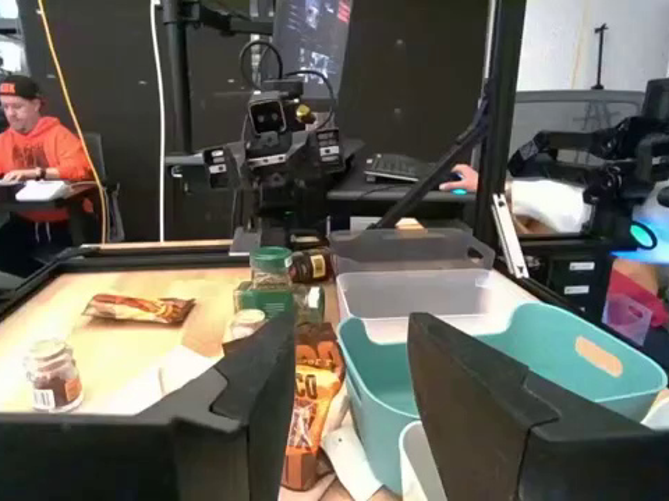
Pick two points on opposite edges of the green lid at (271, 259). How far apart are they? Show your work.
Physical span: about 4.4 cm
Endpoints: (250, 257), (290, 261)
Span in the image = sqrt((290 - 250)^2 + (261 - 257)^2) = 40 px
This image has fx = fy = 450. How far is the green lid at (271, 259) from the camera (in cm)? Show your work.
Depth = focal length * physical span / span in the image = 450 * 4.4 / 40 = 49.5 cm
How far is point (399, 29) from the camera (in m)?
3.101
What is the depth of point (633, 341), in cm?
102.3
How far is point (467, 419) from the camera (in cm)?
7.3
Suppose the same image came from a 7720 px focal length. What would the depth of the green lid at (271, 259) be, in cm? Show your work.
Depth = focal length * physical span / span in the image = 7720 * 4.4 / 40 = 849.2 cm
